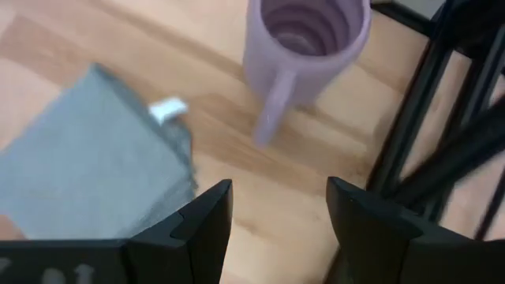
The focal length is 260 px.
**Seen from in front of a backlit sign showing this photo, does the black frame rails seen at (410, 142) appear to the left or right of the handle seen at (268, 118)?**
Right

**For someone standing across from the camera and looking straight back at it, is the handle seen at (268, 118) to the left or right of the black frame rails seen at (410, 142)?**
Right

